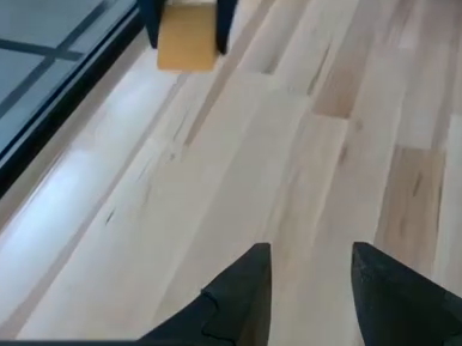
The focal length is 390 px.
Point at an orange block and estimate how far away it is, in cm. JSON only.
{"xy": [188, 23], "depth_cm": 21.8}
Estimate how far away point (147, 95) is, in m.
0.394
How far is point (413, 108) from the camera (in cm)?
35.9
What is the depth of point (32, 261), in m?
0.296
